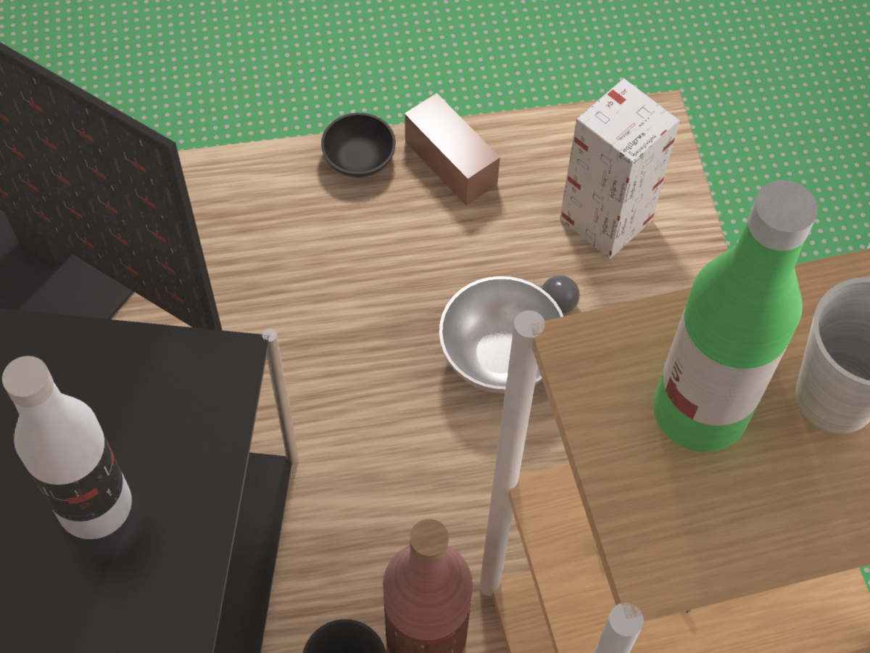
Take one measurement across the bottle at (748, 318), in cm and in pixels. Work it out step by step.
Actual span: about 5.8 cm
Endpoints: (691, 290), (789, 339)
Span in the image = sqrt((789 - 691)^2 + (339 - 290)^2) = 110 px
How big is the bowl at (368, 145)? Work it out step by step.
Actual span: about 8.4 cm
Endpoints: (321, 145), (395, 145)
Span in the image = 395 - 321 = 74 px
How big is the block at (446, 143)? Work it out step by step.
Actual span: about 12.5 cm
Endpoints: (413, 108), (490, 189)
Span in the image = sqrt((490 - 413)^2 + (189 - 108)^2) = 112 px
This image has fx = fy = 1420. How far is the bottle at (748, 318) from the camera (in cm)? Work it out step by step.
Distance = focal length * actual span / span in the image = 1420 * 5.8 / 110 = 74.9 cm
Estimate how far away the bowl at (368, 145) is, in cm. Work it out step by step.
Distance = focal length * actual span / span in the image = 1420 * 8.4 / 74 = 161.2 cm
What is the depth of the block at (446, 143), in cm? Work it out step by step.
Distance = focal length * actual span / span in the image = 1420 * 12.5 / 112 = 158.5 cm
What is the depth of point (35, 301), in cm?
152.7
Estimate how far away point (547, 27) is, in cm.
259.7
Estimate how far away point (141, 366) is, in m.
1.20
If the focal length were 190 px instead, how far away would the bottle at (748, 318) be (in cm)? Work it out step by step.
Distance = focal length * actual span / span in the image = 190 * 5.8 / 110 = 10.0 cm
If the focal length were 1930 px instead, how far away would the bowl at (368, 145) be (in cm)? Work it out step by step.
Distance = focal length * actual span / span in the image = 1930 * 8.4 / 74 = 219.1 cm
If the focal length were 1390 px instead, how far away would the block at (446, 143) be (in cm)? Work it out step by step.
Distance = focal length * actual span / span in the image = 1390 * 12.5 / 112 = 155.1 cm
